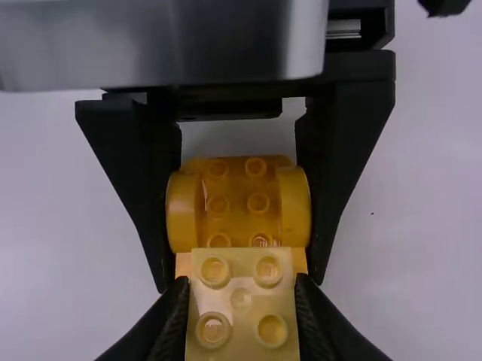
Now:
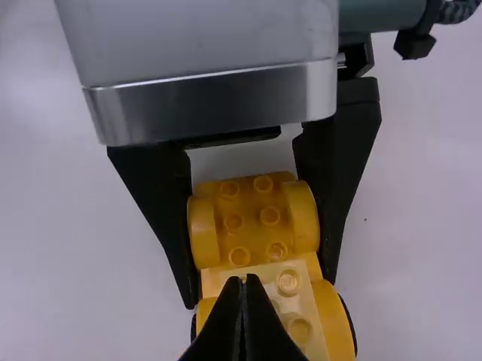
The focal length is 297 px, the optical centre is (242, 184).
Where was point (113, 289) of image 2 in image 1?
[96, 264]
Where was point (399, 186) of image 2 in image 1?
[410, 181]
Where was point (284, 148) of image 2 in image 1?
[286, 131]
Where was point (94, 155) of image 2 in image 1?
hidden
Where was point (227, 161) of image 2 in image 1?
[227, 139]
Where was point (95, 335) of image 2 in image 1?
[74, 310]
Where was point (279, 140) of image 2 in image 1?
[282, 121]
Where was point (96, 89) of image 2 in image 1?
moved
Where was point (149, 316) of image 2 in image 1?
[130, 295]
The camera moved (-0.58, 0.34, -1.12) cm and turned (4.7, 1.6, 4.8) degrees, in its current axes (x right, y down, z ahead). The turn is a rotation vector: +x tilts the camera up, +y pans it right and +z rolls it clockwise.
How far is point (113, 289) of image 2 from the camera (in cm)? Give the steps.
In image 1: (96, 264)
Lens distortion: small
Without the rotation = (96, 264) rotated by (-4.7, -1.6, -4.8) degrees = (90, 305)
Parallax in x = 90 − 113 = -23 px
Pixels from centre = 90 − 242 = -152 px
Depth = (focal length × move right − pixels from centre × move ahead) ÷ parallax = (297 × (-0.58) − (-152) × (-1.12)) ÷ (-23) = (-172.26 − 170.24) ÷ (-23) = -342.5 ÷ (-23) = 14.9 cm
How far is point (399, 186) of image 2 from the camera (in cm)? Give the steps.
In image 1: (410, 181)
Lens distortion: small
Without the rotation = (410, 181) rotated by (-4.7, -1.6, -4.8) degrees = (400, 192)
Parallax in y = 192 − 186 = 6 px, too small to triangulate
Depth ≈ 16.9 cm
